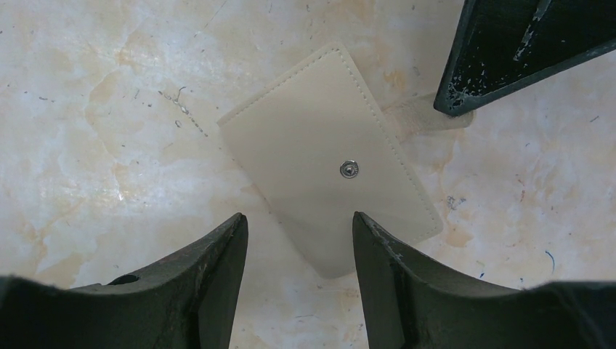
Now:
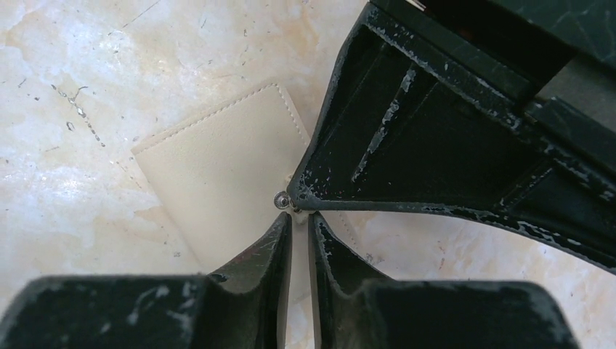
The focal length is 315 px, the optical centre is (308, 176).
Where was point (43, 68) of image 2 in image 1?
[150, 78]
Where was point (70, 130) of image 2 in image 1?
[178, 127]
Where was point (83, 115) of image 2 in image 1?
[187, 112]
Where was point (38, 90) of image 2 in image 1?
[149, 98]
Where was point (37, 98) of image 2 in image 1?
[150, 105]
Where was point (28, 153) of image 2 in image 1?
[151, 152]
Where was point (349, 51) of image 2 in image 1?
moved
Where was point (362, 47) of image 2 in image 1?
moved
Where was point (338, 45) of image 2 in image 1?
[393, 0]
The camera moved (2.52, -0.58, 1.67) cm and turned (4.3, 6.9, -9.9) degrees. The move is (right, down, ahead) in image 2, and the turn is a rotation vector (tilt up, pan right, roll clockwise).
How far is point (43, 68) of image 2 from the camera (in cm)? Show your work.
In image 1: (150, 78)
Lens distortion: small
With the camera's turn undone = (150, 78) rotated by (-4.3, -6.9, 9.9) degrees = (123, 68)
Shift in x = 123 - 43 = 80 px
Pixels from centre = 123 - 308 = -185 px
Depth = (focal length * move right - pixels from centre * move ahead) / shift = (315 * 2.52 - (-185) * 1.67) / 80 = (793.8 - (-308.95)) / 80 = 1102.75 / 80 = 13.8 cm
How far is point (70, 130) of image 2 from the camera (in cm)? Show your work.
In image 1: (178, 127)
Lens distortion: small
With the camera's turn undone = (178, 127) rotated by (-4.3, -6.9, 9.9) degrees = (142, 123)
Shift in x = 142 - 70 = 72 px
Pixels from centre = 142 - 308 = -166 px
Depth = (focal length * move right - pixels from centre * move ahead) / shift = (315 * 2.52 - (-166) * 1.67) / 72 = (793.8 - (-277.22)) / 72 = 1071.02 / 72 = 14.9 cm
